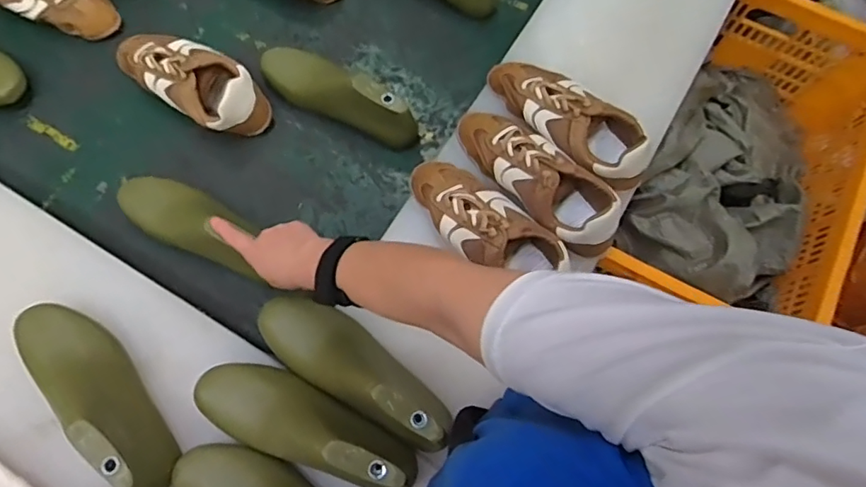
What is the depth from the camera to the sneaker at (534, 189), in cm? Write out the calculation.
Edges: (464, 115), (611, 244)
Physical size across the view ≈ 24.1 cm
Apparent size = sqrt((611 - 464)^2 + (244 - 115)^2) = 196 px
Focal length ≈ 530 px
Depth = focal length * physical size / apparent size = 530 * 24.1 / 196 = 65.2 cm
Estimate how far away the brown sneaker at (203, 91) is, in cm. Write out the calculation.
Edges: (129, 36), (269, 125)
Physical size across the view ≈ 22.9 cm
Apparent size = sqrt((269 - 129)^2 + (125 - 36)^2) = 166 px
Depth = focal length * physical size / apparent size = 530 * 22.9 / 166 = 73.1 cm
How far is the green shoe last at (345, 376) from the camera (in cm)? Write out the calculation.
Edges: (263, 305), (449, 429)
Physical size across the view ≈ 23.4 cm
Apparent size = sqrt((449 - 263)^2 + (429 - 305)^2) = 224 px
Depth = focal length * physical size / apparent size = 530 * 23.4 / 224 = 55.4 cm
